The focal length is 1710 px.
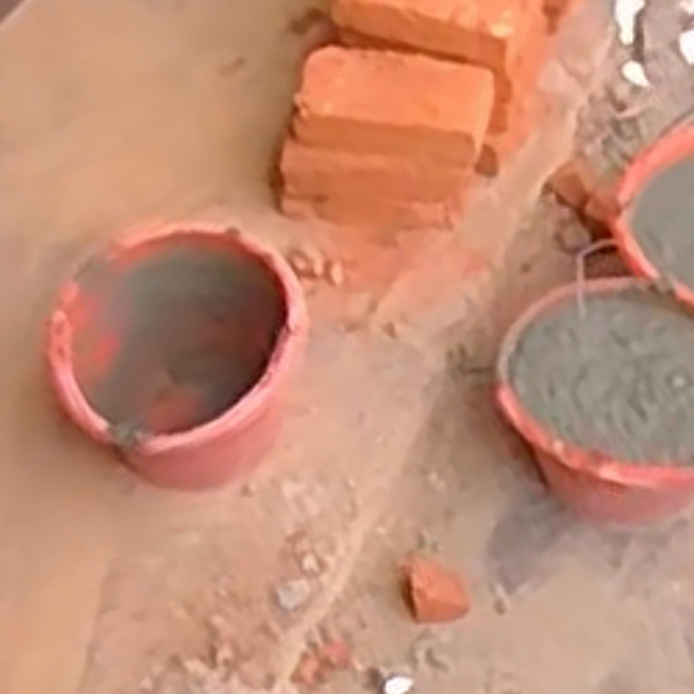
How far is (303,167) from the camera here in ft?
6.30

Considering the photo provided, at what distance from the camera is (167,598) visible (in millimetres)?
1661

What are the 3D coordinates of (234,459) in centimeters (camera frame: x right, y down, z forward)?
(-11.5, 11.5, 175.7)

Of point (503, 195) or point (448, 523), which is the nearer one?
point (448, 523)

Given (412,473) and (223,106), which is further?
(223,106)

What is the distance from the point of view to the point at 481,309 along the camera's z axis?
6.250 feet

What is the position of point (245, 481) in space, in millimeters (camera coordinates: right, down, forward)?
(-103, 137, 1746)

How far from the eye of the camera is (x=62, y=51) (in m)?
2.16

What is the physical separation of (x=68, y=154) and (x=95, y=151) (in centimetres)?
3.7

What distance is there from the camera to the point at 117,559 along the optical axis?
5.557 ft

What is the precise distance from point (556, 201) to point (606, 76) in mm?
225

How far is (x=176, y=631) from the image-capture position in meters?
1.63

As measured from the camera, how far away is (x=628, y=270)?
1759mm

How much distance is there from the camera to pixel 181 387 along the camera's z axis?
68.90 inches

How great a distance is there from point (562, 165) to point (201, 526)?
0.68 metres

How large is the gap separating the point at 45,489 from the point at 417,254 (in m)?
0.49

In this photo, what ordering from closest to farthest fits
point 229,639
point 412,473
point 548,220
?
point 229,639
point 412,473
point 548,220

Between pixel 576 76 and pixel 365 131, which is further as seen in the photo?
pixel 576 76

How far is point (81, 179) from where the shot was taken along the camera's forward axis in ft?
6.90

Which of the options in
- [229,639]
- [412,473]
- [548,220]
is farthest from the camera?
[548,220]

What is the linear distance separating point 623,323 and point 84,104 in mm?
800

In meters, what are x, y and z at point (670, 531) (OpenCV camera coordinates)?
(0.335, 0.191, 1.755)

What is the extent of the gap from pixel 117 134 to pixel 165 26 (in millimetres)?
166
